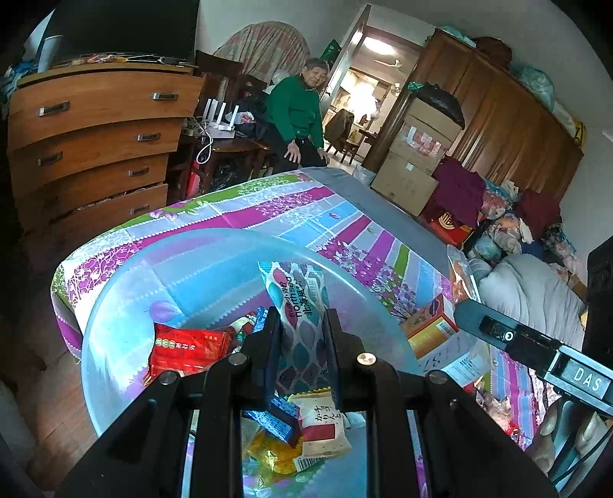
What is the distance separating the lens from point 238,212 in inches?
21.73

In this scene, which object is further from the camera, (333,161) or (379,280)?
(333,161)

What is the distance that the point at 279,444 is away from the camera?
171mm

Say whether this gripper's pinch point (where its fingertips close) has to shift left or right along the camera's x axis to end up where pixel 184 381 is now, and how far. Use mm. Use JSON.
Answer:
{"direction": "left", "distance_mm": 43}

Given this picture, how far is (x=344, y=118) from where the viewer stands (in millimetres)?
3633

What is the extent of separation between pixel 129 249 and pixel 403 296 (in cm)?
64.7

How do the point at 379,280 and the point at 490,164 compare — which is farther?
the point at 490,164

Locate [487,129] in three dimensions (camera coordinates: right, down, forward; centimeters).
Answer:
(160.1, -110.7, 138.8)

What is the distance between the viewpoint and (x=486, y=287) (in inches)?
33.18

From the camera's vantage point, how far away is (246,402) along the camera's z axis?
6.4cm

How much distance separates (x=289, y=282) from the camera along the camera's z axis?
12.6cm

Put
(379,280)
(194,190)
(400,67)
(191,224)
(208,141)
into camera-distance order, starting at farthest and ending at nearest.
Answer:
(400,67) → (194,190) → (208,141) → (379,280) → (191,224)

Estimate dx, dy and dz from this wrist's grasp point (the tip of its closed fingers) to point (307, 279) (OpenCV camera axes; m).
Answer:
(0.001, -0.021, 0.005)

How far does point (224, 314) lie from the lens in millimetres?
330

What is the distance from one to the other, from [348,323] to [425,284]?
0.536 metres

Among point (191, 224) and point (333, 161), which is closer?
point (191, 224)

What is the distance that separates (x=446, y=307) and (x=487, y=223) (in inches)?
63.29

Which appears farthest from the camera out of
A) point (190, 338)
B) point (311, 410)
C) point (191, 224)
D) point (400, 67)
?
point (400, 67)

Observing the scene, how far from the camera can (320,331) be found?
116 mm

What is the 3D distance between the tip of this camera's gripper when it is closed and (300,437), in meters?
0.146

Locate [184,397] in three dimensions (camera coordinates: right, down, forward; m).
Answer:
(-0.041, 0.048, 0.061)

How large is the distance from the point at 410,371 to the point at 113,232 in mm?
519

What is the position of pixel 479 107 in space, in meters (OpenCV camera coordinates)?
(1.538, -1.304, 1.333)

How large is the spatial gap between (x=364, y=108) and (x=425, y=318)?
5.050 metres

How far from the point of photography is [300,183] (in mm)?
861

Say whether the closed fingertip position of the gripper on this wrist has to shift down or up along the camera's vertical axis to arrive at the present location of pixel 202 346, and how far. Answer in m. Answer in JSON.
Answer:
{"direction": "down", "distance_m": 0.064}

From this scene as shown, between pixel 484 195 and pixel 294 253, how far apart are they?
5.771ft
